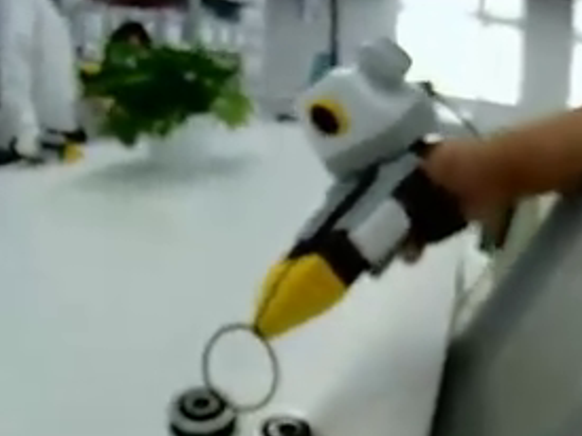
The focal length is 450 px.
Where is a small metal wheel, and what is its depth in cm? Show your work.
Pixel: (204, 422)
Edge pixels: (170, 416), (235, 416)
Size in pixels = 235 − 170 = 65 px
True size ≈ 4.0 cm
Depth = focal length × true size / size in pixels = 450 × 4.0 / 65 = 27.7 cm
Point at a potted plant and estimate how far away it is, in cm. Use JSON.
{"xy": [155, 89], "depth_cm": 83.2}
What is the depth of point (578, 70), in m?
3.36
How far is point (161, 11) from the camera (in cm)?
311.7
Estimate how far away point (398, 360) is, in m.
0.35
